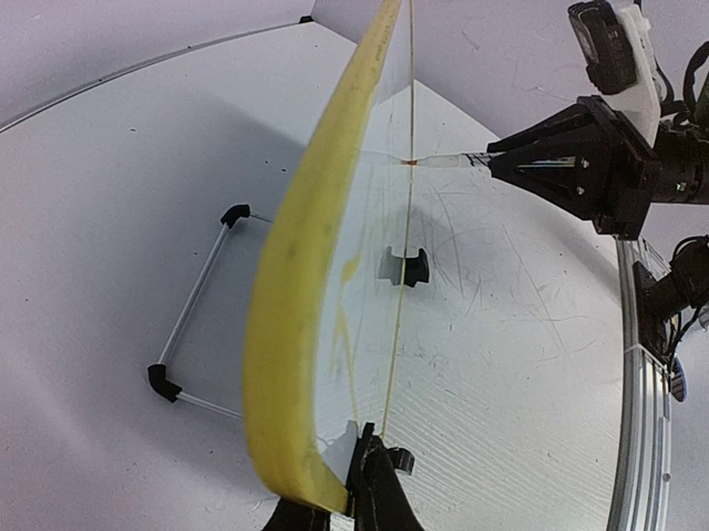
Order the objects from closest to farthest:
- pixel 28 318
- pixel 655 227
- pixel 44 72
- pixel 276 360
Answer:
pixel 276 360
pixel 28 318
pixel 44 72
pixel 655 227

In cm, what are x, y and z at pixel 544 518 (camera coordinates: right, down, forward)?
(16.6, 21.6, 23.2)

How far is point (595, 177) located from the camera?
19.9 cm

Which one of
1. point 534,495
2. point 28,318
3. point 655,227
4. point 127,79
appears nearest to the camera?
point 28,318

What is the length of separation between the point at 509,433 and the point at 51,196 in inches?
16.72

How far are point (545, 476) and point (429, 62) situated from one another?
0.658 m

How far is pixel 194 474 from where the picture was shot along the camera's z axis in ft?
0.595

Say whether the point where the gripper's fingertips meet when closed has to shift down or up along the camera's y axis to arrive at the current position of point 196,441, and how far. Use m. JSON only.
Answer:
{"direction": "down", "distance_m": 0.056}

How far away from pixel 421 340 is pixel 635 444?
301 millimetres

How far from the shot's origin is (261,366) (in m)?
0.055

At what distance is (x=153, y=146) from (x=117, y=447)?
0.847 ft

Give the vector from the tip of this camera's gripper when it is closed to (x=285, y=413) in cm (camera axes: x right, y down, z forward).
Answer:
(-1.0, -2.8, -3.9)

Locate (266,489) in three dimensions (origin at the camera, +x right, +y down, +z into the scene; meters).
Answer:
(-0.046, 0.136, 0.191)

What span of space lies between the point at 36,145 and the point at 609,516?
0.659 metres

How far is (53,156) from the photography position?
261mm

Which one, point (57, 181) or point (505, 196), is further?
point (505, 196)

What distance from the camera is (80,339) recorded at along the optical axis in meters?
0.197

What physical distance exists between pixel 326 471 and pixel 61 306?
23.1 centimetres

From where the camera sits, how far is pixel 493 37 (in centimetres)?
53.2

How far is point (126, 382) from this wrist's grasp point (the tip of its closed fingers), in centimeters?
17.0

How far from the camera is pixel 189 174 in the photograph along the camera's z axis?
30.6cm

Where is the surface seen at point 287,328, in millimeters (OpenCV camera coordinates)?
(-9, 10, 56)

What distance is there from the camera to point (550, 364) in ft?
1.090

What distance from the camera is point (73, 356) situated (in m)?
0.189

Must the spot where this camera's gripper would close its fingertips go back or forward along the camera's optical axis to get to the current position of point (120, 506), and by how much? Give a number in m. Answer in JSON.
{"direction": "forward", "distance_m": 0.059}

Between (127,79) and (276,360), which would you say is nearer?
(276,360)

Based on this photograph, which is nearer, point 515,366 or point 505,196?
point 515,366
